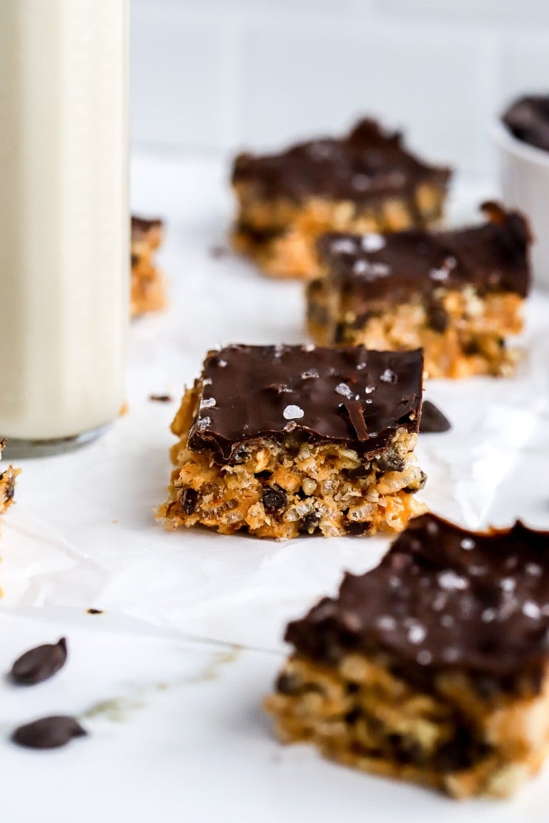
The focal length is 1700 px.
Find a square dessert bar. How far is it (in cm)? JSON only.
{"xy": [297, 442], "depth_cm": 31.5}
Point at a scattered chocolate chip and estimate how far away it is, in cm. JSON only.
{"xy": [48, 732], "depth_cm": 26.6}
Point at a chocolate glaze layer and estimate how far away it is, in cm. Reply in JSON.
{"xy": [305, 397], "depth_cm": 32.2}
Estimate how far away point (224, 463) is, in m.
0.32
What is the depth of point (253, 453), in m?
0.32
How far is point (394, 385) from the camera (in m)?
0.33
